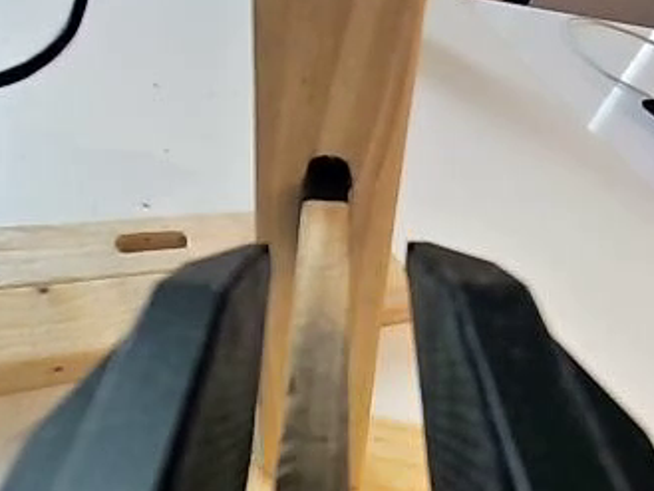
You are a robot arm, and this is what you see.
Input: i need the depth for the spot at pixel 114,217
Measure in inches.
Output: About 11.5 in.
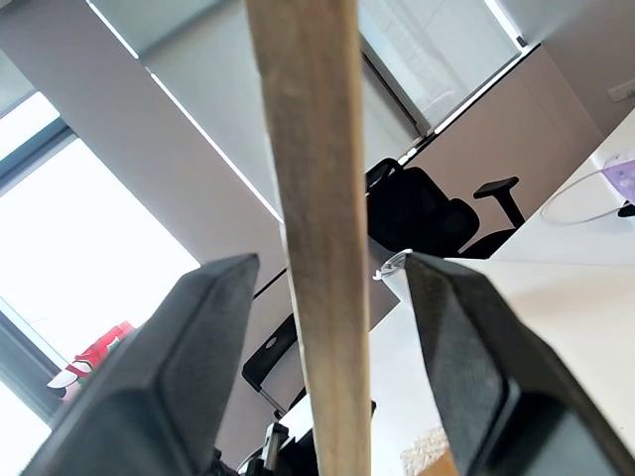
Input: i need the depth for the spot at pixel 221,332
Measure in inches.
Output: About 2.9 in.
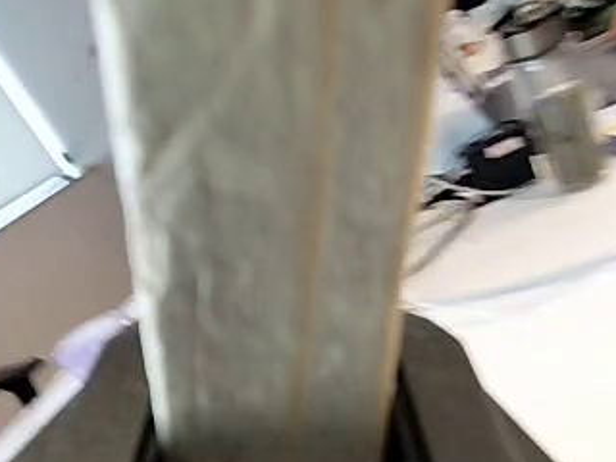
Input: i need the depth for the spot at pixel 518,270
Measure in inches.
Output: About 22.0 in.
